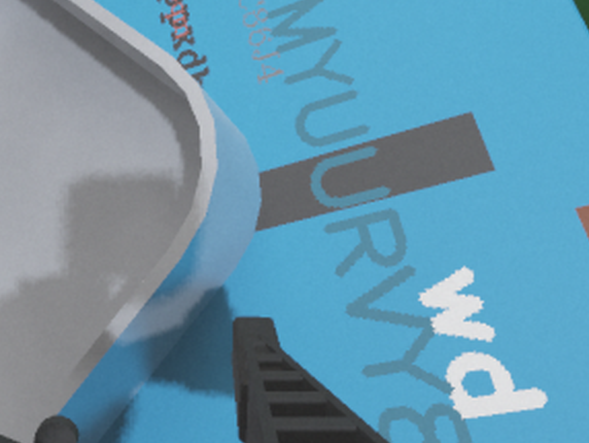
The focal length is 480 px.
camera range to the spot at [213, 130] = 5.4 inches
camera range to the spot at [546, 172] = 6.9 inches
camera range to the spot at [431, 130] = 7.2 inches
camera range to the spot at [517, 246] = 6.8 inches
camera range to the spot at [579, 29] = 7.0 inches
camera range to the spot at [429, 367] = 6.8 inches
